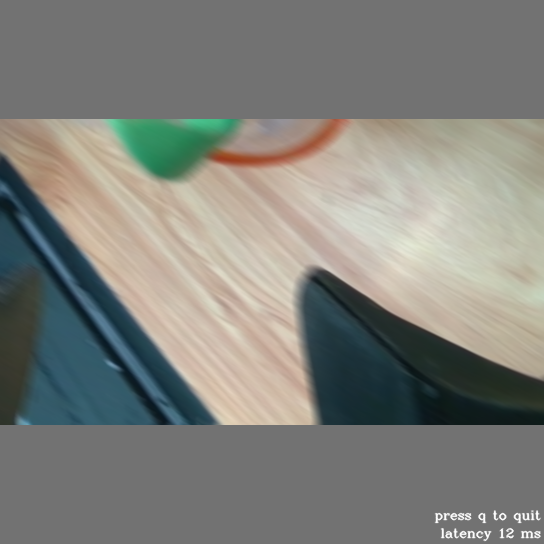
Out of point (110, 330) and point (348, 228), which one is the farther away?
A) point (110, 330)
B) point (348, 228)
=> A) point (110, 330)
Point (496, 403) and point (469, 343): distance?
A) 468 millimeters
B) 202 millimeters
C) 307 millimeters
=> B) 202 millimeters
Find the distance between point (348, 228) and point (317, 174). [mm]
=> 30 millimeters
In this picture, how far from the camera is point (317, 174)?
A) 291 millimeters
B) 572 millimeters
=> A) 291 millimeters
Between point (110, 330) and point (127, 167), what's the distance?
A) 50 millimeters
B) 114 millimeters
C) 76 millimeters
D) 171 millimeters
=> B) 114 millimeters
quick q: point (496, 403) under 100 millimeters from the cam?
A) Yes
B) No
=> A) Yes
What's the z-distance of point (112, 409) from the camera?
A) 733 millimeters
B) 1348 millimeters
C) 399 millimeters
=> C) 399 millimeters
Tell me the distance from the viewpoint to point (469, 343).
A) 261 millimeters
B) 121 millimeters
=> A) 261 millimeters
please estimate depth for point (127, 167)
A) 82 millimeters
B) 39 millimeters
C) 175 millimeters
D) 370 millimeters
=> D) 370 millimeters
